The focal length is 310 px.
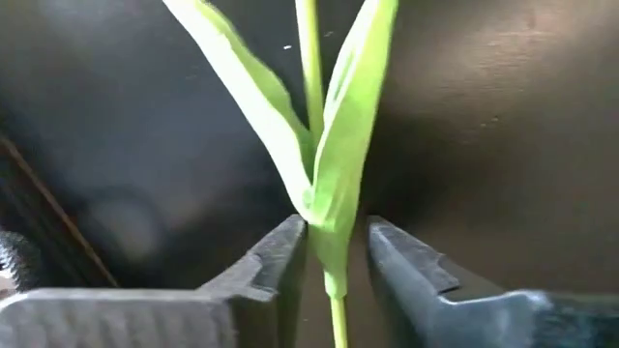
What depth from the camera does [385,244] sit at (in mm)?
86

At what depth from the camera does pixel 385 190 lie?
0.328ft

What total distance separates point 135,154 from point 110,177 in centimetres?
1.4

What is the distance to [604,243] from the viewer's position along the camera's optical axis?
9.8 cm

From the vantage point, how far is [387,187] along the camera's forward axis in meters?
0.100

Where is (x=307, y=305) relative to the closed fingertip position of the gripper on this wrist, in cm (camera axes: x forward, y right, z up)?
(0.8, -1.2, -2.9)

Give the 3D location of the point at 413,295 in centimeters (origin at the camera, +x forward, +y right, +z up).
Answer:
(7.1, 2.3, -2.7)

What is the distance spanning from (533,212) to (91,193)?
0.148 meters

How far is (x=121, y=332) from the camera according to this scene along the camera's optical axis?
35mm

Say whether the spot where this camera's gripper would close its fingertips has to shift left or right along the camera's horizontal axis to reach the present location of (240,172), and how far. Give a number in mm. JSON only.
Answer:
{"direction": "left", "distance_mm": 33}

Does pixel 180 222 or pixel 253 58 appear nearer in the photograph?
pixel 253 58

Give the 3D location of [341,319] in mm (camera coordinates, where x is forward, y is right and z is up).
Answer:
(111, 11, -51)

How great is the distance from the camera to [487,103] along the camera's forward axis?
8.9cm

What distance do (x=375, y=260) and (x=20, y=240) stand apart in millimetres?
116

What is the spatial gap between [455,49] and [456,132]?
0.023 meters

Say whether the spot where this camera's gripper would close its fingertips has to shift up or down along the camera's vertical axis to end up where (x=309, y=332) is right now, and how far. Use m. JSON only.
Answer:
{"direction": "down", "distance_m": 0.042}

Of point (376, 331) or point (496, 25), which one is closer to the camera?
point (496, 25)

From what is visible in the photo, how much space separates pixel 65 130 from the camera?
0.104 m

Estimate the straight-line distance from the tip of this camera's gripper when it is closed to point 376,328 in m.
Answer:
0.042

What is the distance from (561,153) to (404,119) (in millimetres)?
47

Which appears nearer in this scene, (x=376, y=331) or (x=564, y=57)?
(x=564, y=57)

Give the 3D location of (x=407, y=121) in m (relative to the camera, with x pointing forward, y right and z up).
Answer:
(0.093, 0.029, 0.017)

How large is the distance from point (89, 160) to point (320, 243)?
83mm

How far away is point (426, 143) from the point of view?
0.310ft

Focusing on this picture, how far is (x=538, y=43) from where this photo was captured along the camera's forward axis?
8.3 cm
